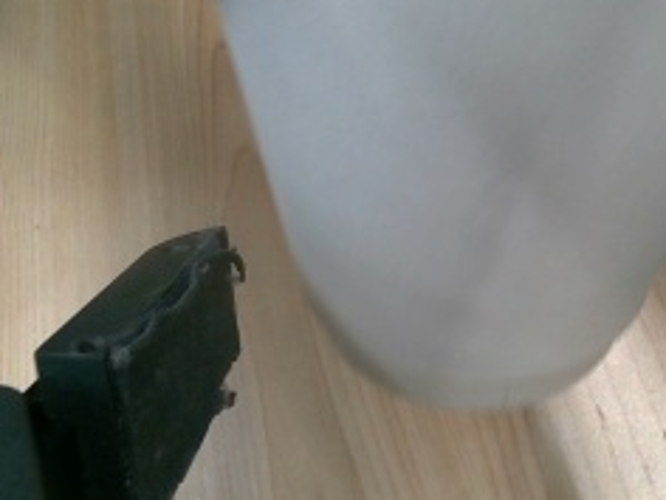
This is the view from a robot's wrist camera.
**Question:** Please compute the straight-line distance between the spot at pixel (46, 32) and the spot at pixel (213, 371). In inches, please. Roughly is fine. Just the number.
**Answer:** 10

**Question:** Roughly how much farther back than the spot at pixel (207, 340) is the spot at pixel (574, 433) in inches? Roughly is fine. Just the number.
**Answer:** 3

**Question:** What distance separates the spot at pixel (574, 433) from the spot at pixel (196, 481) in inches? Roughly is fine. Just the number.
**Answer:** 4

